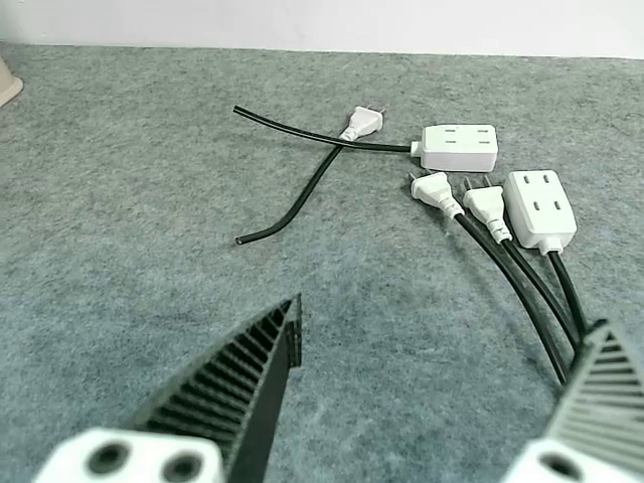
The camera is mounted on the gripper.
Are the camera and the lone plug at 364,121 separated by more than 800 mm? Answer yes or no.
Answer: No
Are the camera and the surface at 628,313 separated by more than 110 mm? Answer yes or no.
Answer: Yes
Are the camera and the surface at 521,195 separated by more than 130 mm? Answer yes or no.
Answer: Yes
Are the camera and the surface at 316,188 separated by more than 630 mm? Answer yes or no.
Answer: No
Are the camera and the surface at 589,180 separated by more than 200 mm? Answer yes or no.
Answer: Yes
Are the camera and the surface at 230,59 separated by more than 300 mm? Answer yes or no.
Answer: Yes
